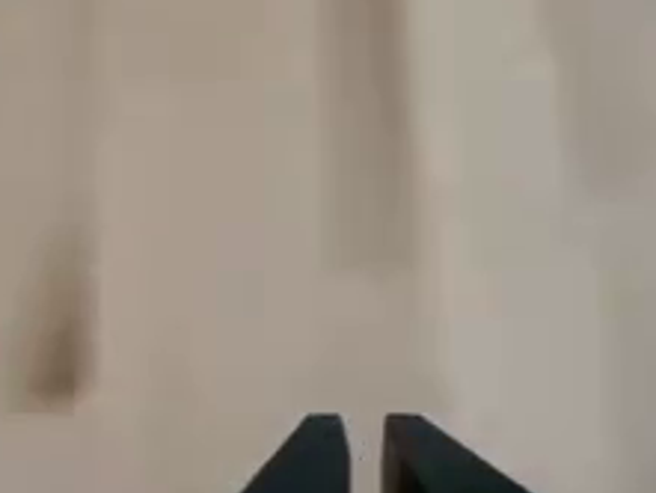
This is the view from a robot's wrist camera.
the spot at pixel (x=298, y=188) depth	0.262 m
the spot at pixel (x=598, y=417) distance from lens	0.239 m
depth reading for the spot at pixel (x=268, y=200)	0.261 m
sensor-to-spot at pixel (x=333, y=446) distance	0.094 m
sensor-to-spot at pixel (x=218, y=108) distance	0.271 m
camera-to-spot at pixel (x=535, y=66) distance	0.272 m
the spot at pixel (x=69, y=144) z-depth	0.269 m
